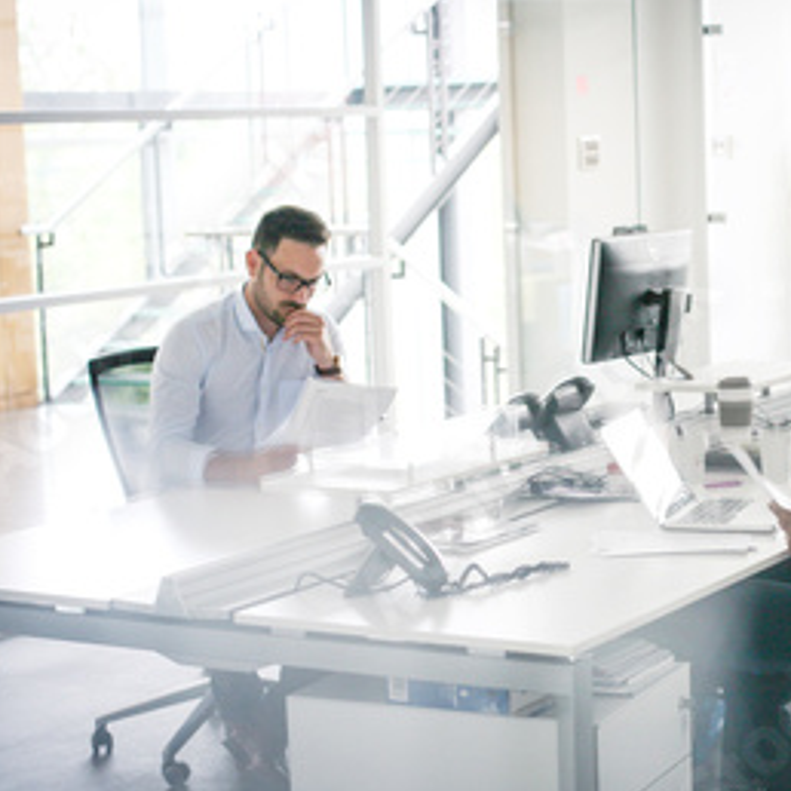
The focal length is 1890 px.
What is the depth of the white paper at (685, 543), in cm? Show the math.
Edge pixels: (592, 544), (755, 544)
True span parallel to the image plane ≈ 33.0 cm
Span in pixels = 755 - 592 = 163 px
Depth = focal length * true span / span in pixels = 1890 * 33.0 / 163 = 382.6 cm
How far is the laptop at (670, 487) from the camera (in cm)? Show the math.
Edge pixels: (606, 423), (770, 533)
True span parallel to the image plane ≈ 42.9 cm
Span in pixels = sqrt((770 - 606)^2 + (533 - 423)^2) = 197 px
Depth = focal length * true span / span in pixels = 1890 * 42.9 / 197 = 411.6 cm
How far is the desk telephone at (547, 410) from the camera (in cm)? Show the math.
Edge pixels: (510, 399), (591, 399)
True span parallel to the image plane ≈ 20.9 cm
Span in pixels = 591 - 510 = 81 px
Depth = focal length * true span / span in pixels = 1890 * 20.9 / 81 = 487.7 cm
